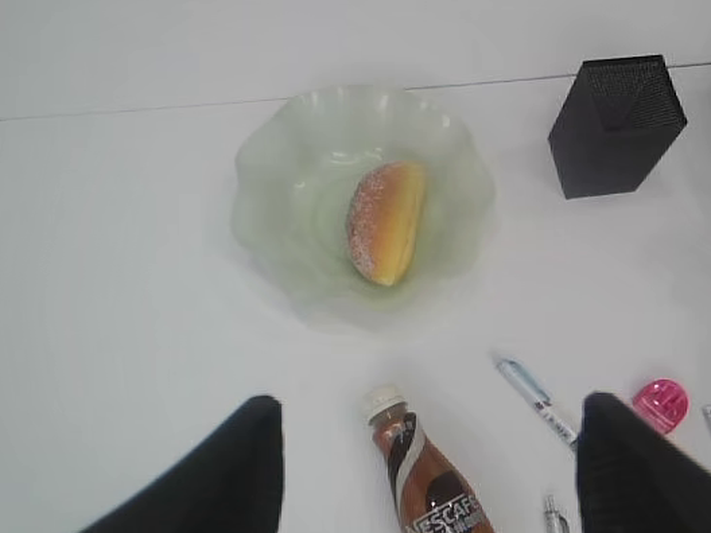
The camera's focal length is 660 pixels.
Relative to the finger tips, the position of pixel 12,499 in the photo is lower.
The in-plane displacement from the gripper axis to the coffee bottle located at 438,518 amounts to 0.009 m to the right and 0.249 m down.
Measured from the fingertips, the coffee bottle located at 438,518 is 0.360 m away.
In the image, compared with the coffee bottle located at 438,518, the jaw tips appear higher.
